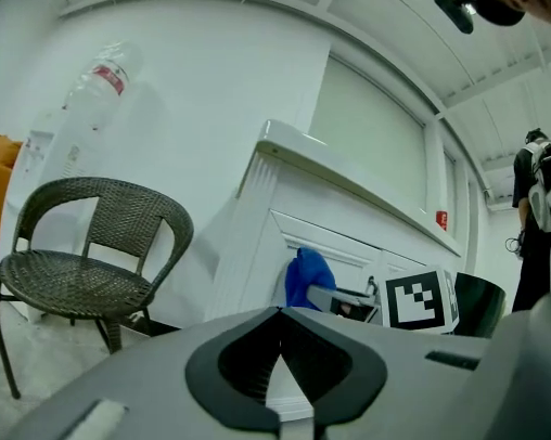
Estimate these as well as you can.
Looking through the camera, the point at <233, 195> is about 76.8 cm away.
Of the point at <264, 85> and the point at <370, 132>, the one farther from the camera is the point at <370, 132>.
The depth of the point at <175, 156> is 70.4 cm.
